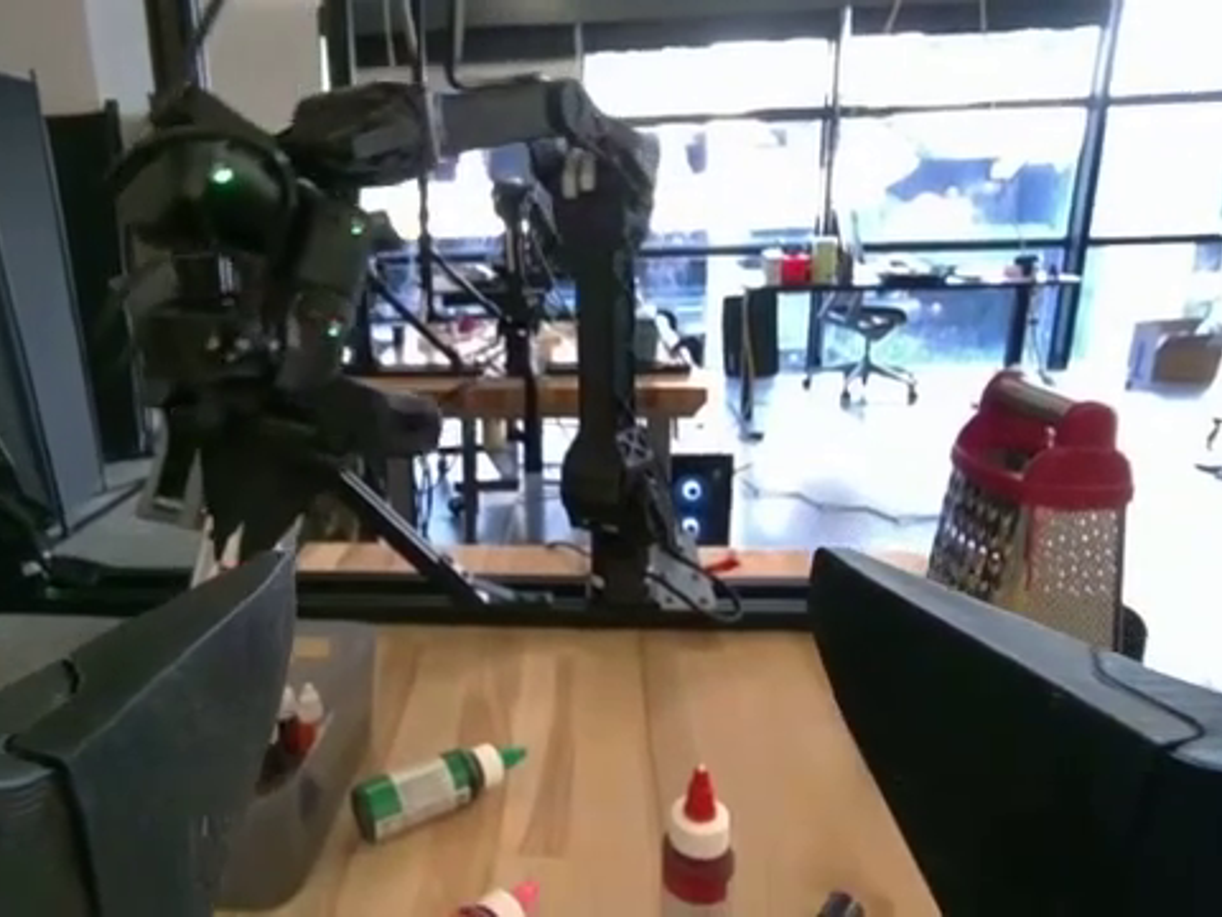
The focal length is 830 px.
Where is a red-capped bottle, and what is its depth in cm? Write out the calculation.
Location: (698, 862)
Edge pixels: (665, 841), (729, 841)
Apparent size = 729 - 665 = 64 px
True size ≈ 2.9 cm
Distance from the camera = focal length · true size / apparent size = 830 · 2.9 / 64 = 37.6 cm
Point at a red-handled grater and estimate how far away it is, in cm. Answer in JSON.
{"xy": [1027, 551], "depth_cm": 54.4}
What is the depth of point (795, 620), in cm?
73.7
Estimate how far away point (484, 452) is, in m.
3.102
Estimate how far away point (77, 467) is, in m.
3.487
